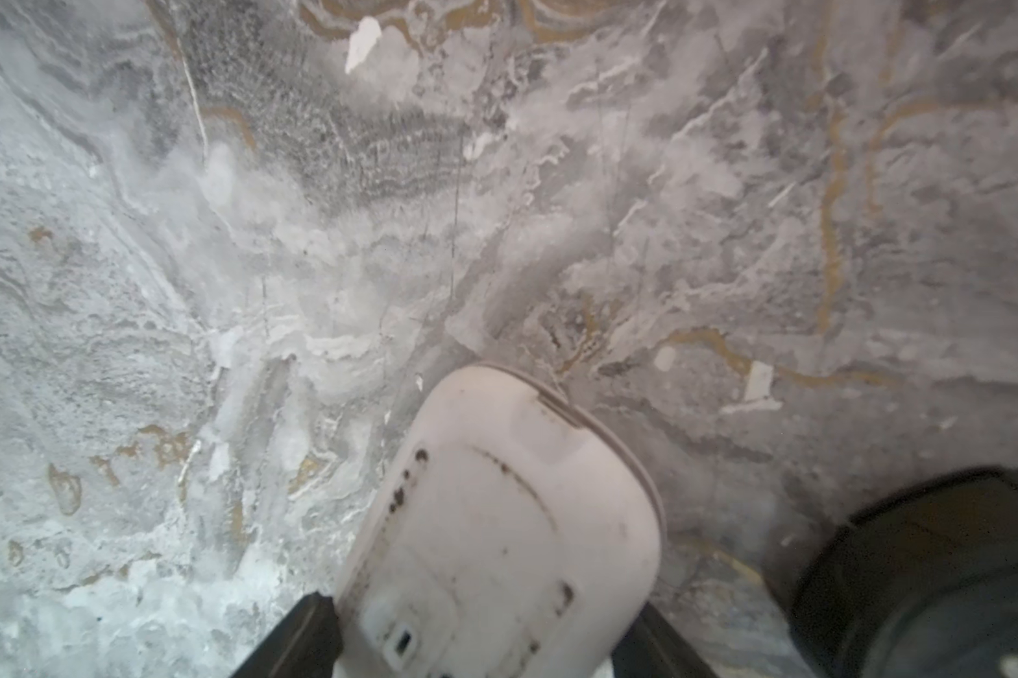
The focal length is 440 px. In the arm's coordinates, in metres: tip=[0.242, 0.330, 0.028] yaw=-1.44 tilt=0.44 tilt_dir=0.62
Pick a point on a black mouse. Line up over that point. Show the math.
Black mouse: pixel (984, 625)
Spot straight below the gripper: (494, 571)
Gap right in the picture ≈ 0.080 m
Gap up in the picture ≈ 0.017 m (measured parallel to the ground, though from here the point appears below the landing spot)
Picture right, in the arm's axes = (cos(yaw), sin(yaw)) = (cos(-1.44), sin(-1.44)) = (0.130, -0.991)
Picture up, in the arm's axes = (-sin(yaw), cos(yaw)) = (0.991, 0.130)
Move = gap right · picture right + gap up · picture up = 0.080 · (0.130, -0.991) + 0.017 · (0.991, 0.130) = (0.027, -0.077) m
New position = tip + move = (0.242, 0.330) + (0.027, -0.077) = (0.269, 0.253) m
Distance to move = √(0.027² + (-0.077)²) = 0.082 m
Lined up already (within 0.02 m)? 0.082 ≥ 0.02, so no
